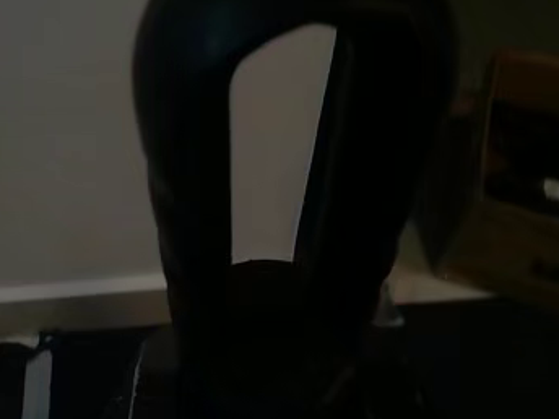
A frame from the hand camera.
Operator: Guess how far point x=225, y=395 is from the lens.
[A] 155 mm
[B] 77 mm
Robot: B
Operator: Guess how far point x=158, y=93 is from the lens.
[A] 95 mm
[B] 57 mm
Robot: B
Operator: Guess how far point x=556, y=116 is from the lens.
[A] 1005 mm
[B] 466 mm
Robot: A
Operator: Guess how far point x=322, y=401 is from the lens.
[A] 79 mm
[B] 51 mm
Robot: A
